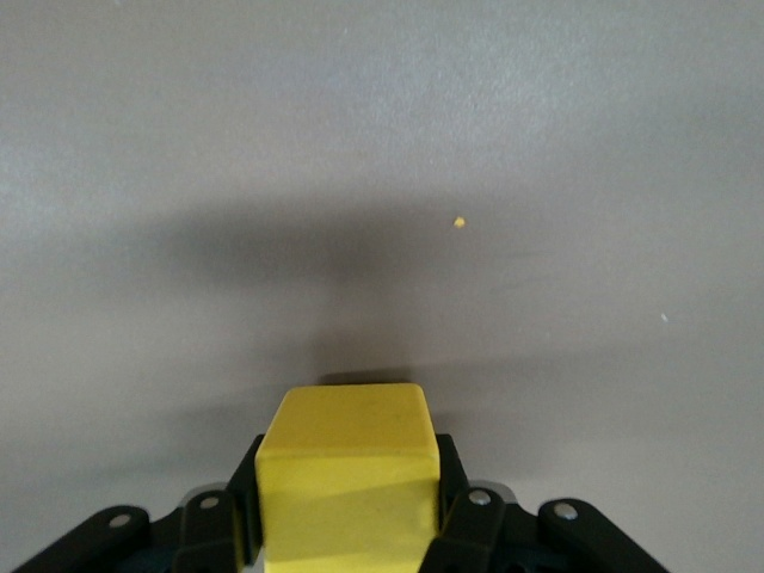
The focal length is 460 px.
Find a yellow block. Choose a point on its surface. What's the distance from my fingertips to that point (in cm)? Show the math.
Where the fingertips would meet: pixel (354, 456), depth ≈ 16.4 cm
Yellow block: pixel (349, 464), depth ≈ 12.1 cm
Forward = object depth - fingertip depth = 12.1 - 16.4 = -4.3 cm
Right of the fingertips ≈ 0.1 cm
Down from the fingertips ≈ -1.4 cm
Total distance = √(forward² + right² + down²) = √((-4.3)² + 0.1² + (-1.4)²) = 4.5 cm
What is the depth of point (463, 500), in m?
0.113
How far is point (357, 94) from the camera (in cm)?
14.6
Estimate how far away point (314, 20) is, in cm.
14.1
